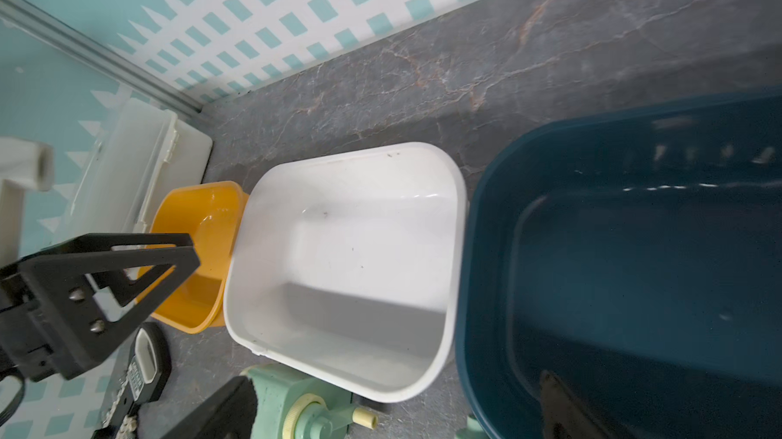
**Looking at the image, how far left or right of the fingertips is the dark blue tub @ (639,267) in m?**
right 0.148 metres

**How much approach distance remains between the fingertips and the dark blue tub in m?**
approx. 0.089 metres

